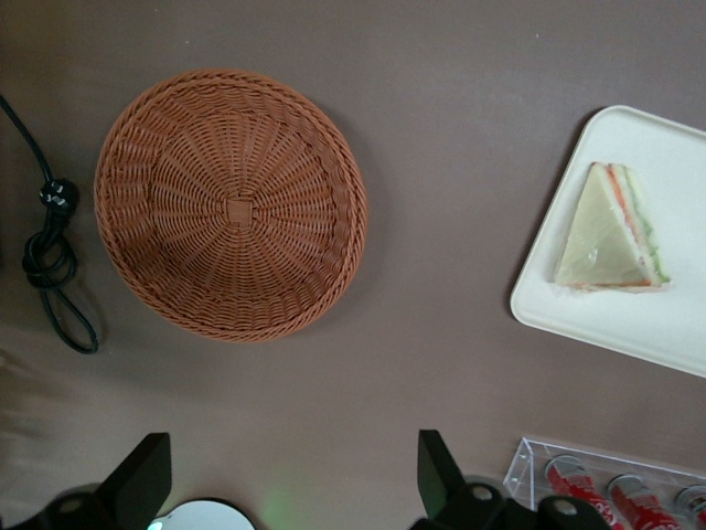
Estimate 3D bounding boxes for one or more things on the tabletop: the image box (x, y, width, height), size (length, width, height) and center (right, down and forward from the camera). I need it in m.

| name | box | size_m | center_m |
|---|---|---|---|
| brown wicker basket | [95, 70, 272, 271] | [0.282, 0.281, 0.056] | [-0.130, -0.060, 0.484] |

